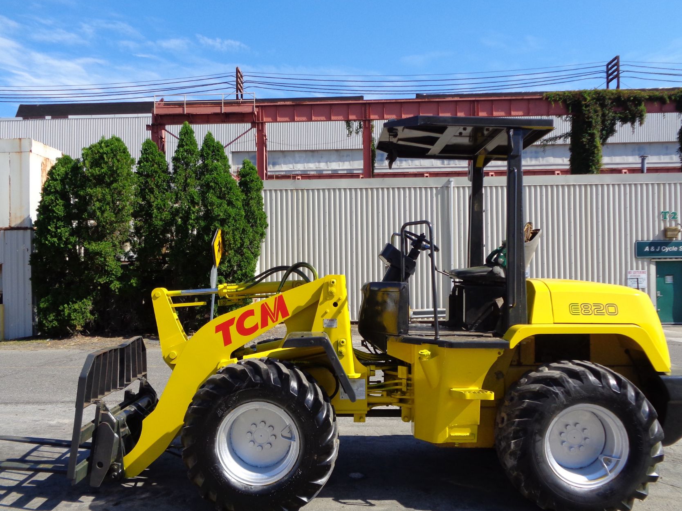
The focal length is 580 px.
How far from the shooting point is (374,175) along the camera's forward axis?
28516mm

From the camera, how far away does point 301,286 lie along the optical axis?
14.2ft

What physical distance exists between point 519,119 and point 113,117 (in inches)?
1611

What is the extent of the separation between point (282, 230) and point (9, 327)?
25.0 ft

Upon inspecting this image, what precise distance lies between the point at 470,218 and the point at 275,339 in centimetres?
219

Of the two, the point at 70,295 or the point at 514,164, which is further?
the point at 70,295

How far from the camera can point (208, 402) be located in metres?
3.90

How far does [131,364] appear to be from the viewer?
4916mm

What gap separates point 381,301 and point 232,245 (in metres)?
10.2

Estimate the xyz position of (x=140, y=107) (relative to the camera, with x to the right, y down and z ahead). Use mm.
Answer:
(-18093, -13405, 52088)

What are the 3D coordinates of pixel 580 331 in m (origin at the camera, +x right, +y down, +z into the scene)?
(1.70, 0.54, 4.12)

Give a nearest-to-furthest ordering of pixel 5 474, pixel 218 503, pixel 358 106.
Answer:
pixel 218 503 < pixel 5 474 < pixel 358 106

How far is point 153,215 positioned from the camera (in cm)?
1420

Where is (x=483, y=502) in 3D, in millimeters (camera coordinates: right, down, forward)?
(1049, 1824, 4244)

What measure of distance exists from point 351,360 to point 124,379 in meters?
1.99

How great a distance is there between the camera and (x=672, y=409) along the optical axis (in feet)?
14.0

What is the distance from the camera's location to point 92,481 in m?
3.87

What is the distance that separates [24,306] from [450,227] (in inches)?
461

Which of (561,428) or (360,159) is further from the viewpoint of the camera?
(360,159)

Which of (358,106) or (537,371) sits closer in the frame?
(537,371)

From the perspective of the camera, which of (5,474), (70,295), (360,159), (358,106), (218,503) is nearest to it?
(218,503)

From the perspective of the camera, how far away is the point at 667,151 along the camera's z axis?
116 ft

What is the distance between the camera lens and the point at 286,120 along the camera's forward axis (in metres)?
21.5
